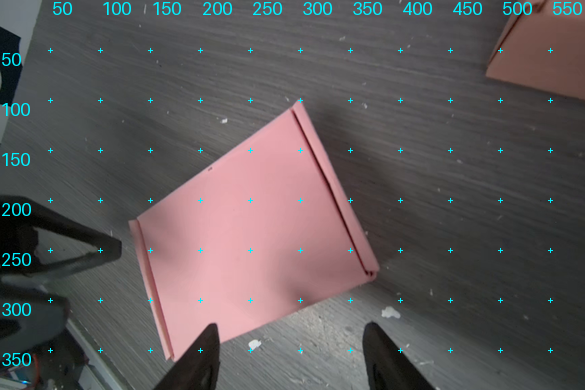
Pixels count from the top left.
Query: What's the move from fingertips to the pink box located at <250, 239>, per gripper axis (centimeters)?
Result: left 2.5, up 0.7, forward 5.4
